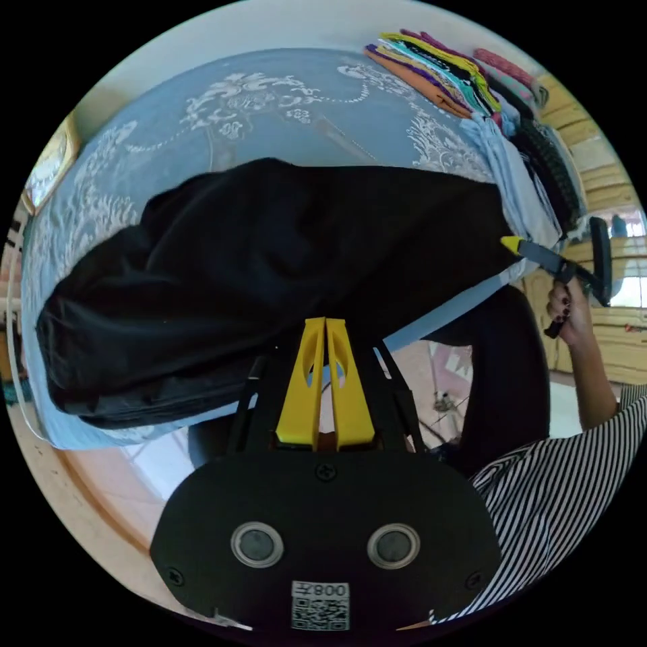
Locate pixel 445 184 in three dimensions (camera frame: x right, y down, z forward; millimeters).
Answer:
(290, -351, 324)

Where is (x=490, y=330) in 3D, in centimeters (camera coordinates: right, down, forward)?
(42.8, 0.4, 38.4)

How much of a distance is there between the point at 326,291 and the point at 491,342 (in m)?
0.444

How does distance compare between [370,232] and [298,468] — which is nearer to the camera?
[298,468]

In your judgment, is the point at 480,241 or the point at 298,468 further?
the point at 480,241

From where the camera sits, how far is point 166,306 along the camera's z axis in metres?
0.222

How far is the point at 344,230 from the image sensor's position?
267 millimetres

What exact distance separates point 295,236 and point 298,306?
0.104 meters

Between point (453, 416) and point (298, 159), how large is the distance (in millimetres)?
1804

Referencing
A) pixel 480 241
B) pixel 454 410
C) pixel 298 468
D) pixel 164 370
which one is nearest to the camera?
pixel 298 468

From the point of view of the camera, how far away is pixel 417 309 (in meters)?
0.296

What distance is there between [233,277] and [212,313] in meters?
0.060

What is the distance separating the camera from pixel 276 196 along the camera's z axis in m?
0.244

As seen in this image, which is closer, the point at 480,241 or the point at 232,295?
the point at 232,295

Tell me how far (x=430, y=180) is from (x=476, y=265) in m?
0.218

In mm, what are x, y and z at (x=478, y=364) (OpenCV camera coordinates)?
(412, 96, 411)

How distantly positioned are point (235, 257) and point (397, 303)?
0.257 metres

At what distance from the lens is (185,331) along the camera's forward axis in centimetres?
23.2

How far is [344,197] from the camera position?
0.266 metres

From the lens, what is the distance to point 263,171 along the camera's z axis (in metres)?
0.225

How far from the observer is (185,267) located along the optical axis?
0.228 meters

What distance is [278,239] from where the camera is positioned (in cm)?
25.0

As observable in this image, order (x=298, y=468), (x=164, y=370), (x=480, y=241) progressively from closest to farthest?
(x=298, y=468), (x=164, y=370), (x=480, y=241)
